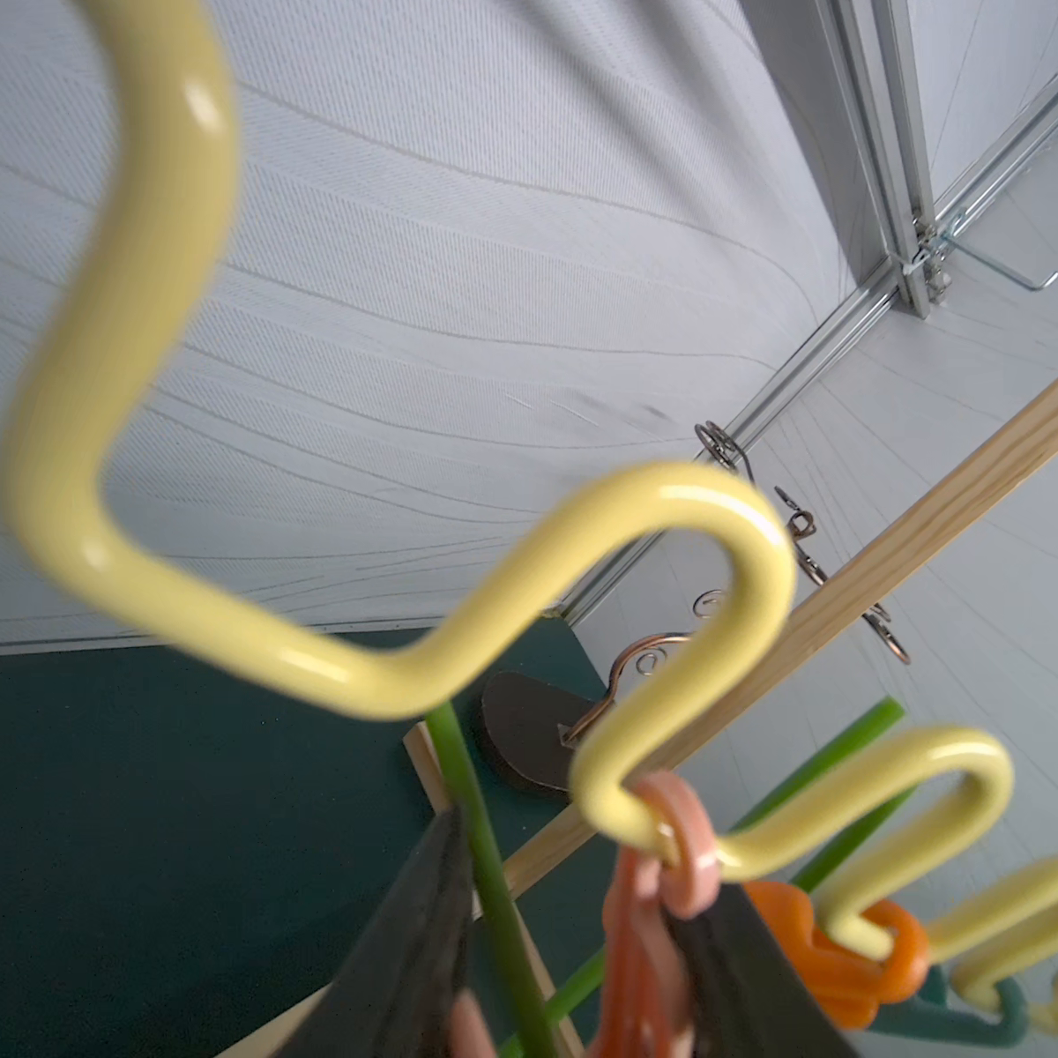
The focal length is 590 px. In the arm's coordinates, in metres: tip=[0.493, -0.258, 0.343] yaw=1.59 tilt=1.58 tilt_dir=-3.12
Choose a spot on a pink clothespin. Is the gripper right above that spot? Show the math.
Pink clothespin: at (647, 986)
Where the gripper would land: below the picture
Error right in the picture ≈ 0.005 m
Error up in the picture ≈ -0.021 m, after correcting for the viewing angle (in raw pixels, the point is above the landing spot)
Picture right, in the arm's axes = (cos(yaw), sin(yaw)) = (cos(1.59), sin(1.59)) = (-0.019, 1.000)
Picture up, in the arm's axes = (-sin(yaw), cos(yaw)) = (-1.000, -0.019)
Move = error right * picture right + error up * picture up = 0.005 * (-0.019, 1.000) + (-0.021) * (-1.000, -0.019) = (0.021, 0.005) m
Target = tip + move = (0.493, -0.258) + (0.021, 0.005) = (0.514, -0.253) m
Distance to move = sqrt(0.021^2 + 0.005^2) = 0.022 m
Lined up (within 0.02 m)? 0.022 >= 0.02, so no
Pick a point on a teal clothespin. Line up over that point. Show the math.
Teal clothespin: at (918, 1019)
Where the gripper would land: below the picture
Error right in the picture ≈ 0.060 m
Error up in the picture ≈ -0.010 m, after correcting for the viewing angle (in raw pixels, the point is above the landing spot)
Picture right, in the arm's axes = (cos(yaw), sin(yaw)) = (cos(1.59), sin(1.59)) = (-0.019, 1.000)
Picture up, in the arm's axes = (-sin(yaw), cos(yaw)) = (-1.000, -0.019)
Move = error right * picture right + error up * picture up = 0.060 * (-0.019, 1.000) + (-0.010) * (-1.000, -0.019) = (0.009, 0.060) m
Target = tip + move = (0.493, -0.258) + (0.009, 0.060) = (0.502, -0.198) m
Distance to move = sqrt(0.009^2 + 0.060^2) = 0.061 m
Lined up already (within 0.02 m)? 0.061 >= 0.02, so no
